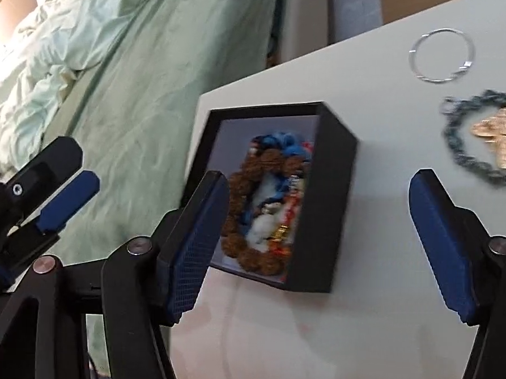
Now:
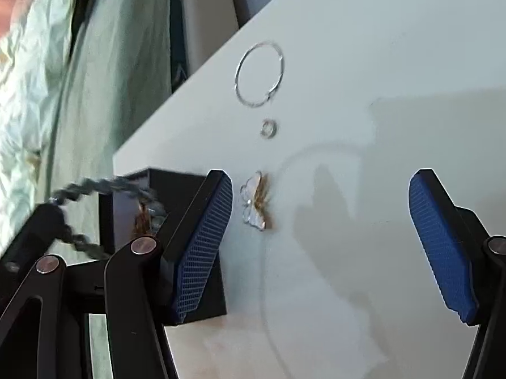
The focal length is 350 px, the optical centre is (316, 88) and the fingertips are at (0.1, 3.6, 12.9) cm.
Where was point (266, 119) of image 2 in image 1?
[447, 96]
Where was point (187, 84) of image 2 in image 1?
[326, 49]
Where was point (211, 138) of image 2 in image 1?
[368, 101]
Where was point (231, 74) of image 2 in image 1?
[406, 48]
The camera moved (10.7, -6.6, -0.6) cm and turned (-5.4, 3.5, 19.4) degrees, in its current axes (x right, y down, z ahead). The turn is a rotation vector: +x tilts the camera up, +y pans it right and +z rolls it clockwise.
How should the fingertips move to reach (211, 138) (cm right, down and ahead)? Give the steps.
Same point in image 1: (368, 101)
Lens distortion: small
Without the rotation = (368, 101) rotated by (5.4, -3.5, -19.4) degrees = (343, 54)
Shift in x = 343 - 211 = 132 px
Pixels from centre = 343 - 316 = 27 px
Depth = (focal length · move right - pixels from centre · move ahead) / shift = (350 · 10.7 - 27 · (-0.6)) / 132 = (3745 - (-16.2)) / 132 = 3761.2 / 132 = 28.5 cm
Right of the camera ≈ -8.9 cm
Down from the camera ≈ 4.3 cm
From the fingertips = (right, down, depth) - fingertips = (-8.9, 4.3, 28.5) - (0.1, 3.6, 12.9) = (-9.0, 0.7, 15.6) cm
Would the fingertips close on that exact spot? no
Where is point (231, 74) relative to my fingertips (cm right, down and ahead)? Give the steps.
Same point in image 1: (406, 48)
Lens distortion: small
Without the rotation = (406, 48) rotated by (5.4, -3.5, -19.4) degrees = (361, -9)
Shift in x = 361 - 231 = 130 px
Pixels from centre = 361 - 316 = 45 px
Depth = (focal length · move right - pixels from centre · move ahead) / shift = (350 · 10.7 - 45 · (-0.6)) / 130 = (3745 - (-27)) / 130 = 3772 / 130 = 29.0 cm
Right of the camera ≈ -7.2 cm
Down from the camera ≈ -1.2 cm
From the fingertips = (right, down, depth) - fingertips = (-7.2, -1.2, 29.0) - (0.1, 3.6, 12.9) = (-7.3, -4.8, 16.1) cm
Would the fingertips close on that exact spot? no
